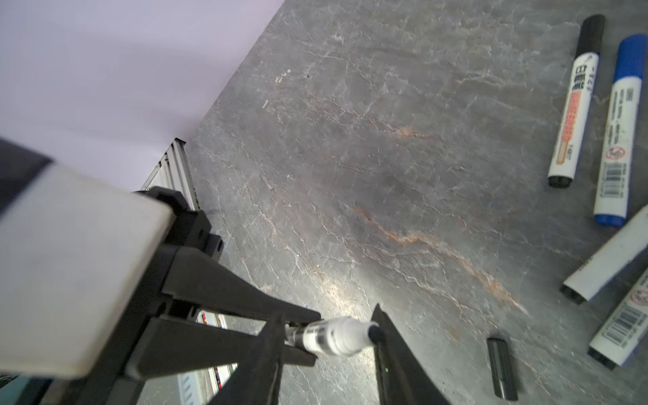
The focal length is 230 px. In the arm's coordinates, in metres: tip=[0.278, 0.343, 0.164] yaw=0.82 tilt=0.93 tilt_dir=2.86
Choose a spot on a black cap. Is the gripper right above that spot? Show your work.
Black cap: pixel (590, 38)
Spot straight below the gripper: (407, 297)
Gap right in the picture ≈ 0.170 m
Gap up in the picture ≈ 0.189 m
Picture right, in the arm's axes = (cos(yaw), sin(yaw)) = (cos(0.82), sin(0.82)) = (0.682, 0.731)
Picture up, in the arm's axes = (-sin(yaw), cos(yaw)) = (-0.731, 0.682)
Move = gap right · picture right + gap up · picture up = 0.170 · (0.682, 0.731) + 0.189 · (-0.731, 0.682) = (-0.022, 0.253) m
Target = tip + move = (0.278, 0.343) + (-0.022, 0.253) = (0.256, 0.596) m
Distance to move = √((-0.022)² + 0.253²) = 0.254 m
Lined up (within 0.02 m)? 0.254 ≥ 0.02, so no
